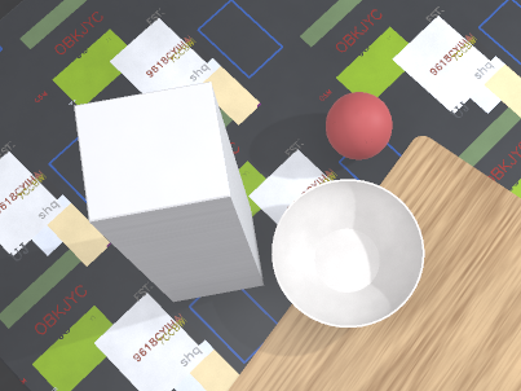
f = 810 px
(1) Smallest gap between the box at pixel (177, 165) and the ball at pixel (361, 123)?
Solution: 8.5 centimeters
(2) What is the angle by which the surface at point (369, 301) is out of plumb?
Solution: 54 deg
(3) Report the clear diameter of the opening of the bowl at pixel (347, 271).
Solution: 12.1 centimeters
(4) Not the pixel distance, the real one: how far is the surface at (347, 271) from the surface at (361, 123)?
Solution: 12.4 centimeters
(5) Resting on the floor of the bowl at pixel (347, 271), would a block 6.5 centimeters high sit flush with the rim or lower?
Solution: No
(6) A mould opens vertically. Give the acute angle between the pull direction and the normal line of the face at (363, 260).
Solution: 0 deg
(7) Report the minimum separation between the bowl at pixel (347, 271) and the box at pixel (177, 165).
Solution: 1.1 centimeters
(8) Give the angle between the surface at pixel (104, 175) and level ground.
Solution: 0 deg
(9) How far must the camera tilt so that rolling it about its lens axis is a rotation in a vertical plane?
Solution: 72 deg
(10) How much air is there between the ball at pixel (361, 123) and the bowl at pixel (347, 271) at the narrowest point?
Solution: 2.2 centimeters
